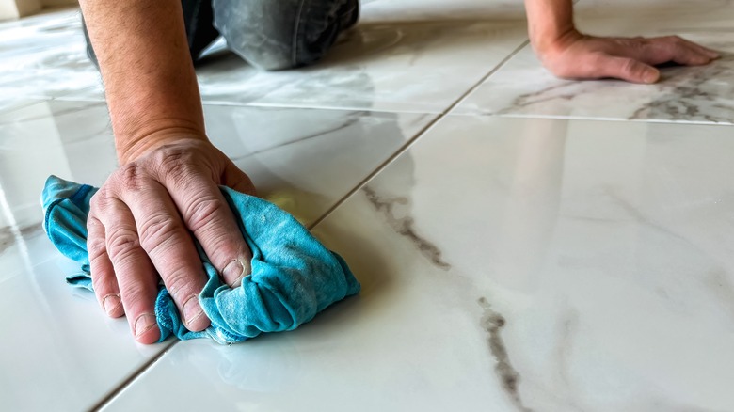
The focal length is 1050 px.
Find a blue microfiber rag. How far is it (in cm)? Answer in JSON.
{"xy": [228, 309], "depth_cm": 81.6}
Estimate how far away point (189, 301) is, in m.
0.85
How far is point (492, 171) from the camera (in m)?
1.07
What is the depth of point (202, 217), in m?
0.91
